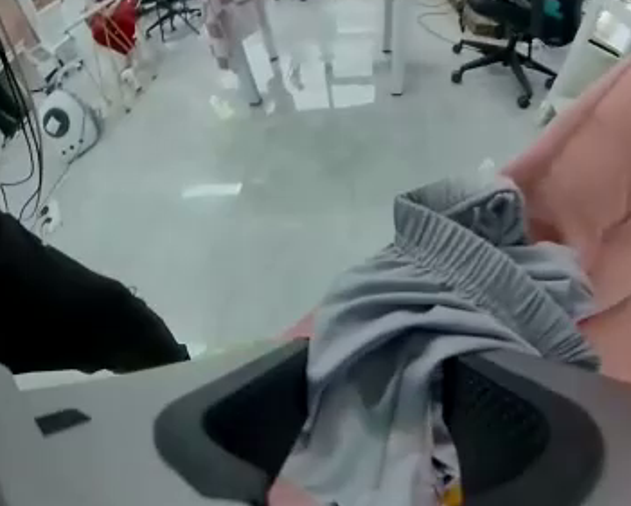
- Is the surface at x=130, y=170 out past 90 cm from the camera? Answer yes or no.
- yes
- what is the distance from camera to the surface at x=310, y=121 minus the distance to the surface at x=338, y=186
Reply in plain English.
- Along the depth axis, the surface at x=310, y=121 lies beyond the surface at x=338, y=186 by 17.9 cm.
- What distance is the surface at x=504, y=18 from the camera at? Reply in plain English.
- The surface at x=504, y=18 sits 72.8 cm from the camera.
- Identify the one closer to the camera: the surface at x=470, y=164 or the surface at x=218, y=189. Reply in plain English.
- Of the surface at x=470, y=164 and the surface at x=218, y=189, nearest the camera position is the surface at x=470, y=164.
- Please tell me the depth of the surface at x=520, y=63 as seen from the camera. Reply in plain English.
- The surface at x=520, y=63 has a depth from the camera of 96.3 cm.
